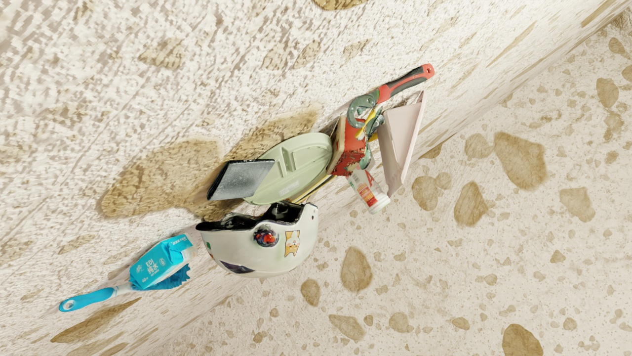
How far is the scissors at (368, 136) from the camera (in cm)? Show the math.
Edges: (381, 105), (361, 169)
True span across the line of sight ≈ 15.5 cm
Span in the image = √((381 - 361)² + (169 - 105)²) = 67 px
Focal length ≈ 450 px
Distance from the camera = focal length × true span / span in the image = 450 × 15.5 / 67 = 104.1 cm
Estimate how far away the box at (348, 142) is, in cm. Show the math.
Edges: (345, 115), (335, 175)
True span across the line of sight ≈ 13.5 cm
Span in the image = √((345 - 335)² + (175 - 115)²) = 61 px
Distance from the camera = focal length × true span / span in the image = 450 × 13.5 / 61 = 99.6 cm
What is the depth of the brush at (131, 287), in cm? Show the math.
Edges: (59, 310), (187, 273)
True span across the line of sight ≈ 29.8 cm
Span in the image = √((187 - 59)² + (310 - 273)²) = 133 px
Distance from the camera = focal length × true span / span in the image = 450 × 29.8 / 133 = 100.8 cm
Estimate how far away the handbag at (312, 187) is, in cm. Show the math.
Edges: (292, 202), (334, 175)
True span across the line of sight ≈ 13.9 cm
Span in the image = √((334 - 292)² + (202 - 175)²) = 50 px
Distance from the camera = focal length × true span / span in the image = 450 × 13.9 / 50 = 125.1 cm
